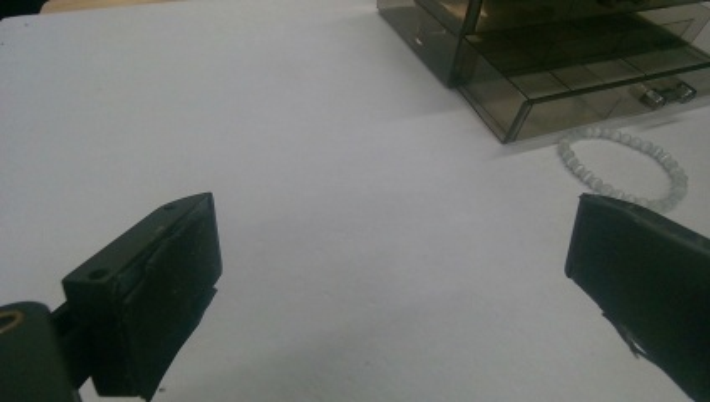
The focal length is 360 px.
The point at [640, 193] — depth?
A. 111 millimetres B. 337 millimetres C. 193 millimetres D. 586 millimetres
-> C
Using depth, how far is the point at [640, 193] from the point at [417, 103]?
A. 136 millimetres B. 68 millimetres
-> A
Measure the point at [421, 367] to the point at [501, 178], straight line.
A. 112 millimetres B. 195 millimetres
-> A
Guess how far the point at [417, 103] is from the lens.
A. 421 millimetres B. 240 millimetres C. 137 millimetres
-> B
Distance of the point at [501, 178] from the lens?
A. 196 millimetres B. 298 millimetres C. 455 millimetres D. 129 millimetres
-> A
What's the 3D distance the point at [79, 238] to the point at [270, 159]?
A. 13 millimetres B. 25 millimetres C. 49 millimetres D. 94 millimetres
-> D
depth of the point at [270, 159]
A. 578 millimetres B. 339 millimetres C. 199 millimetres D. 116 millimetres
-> C
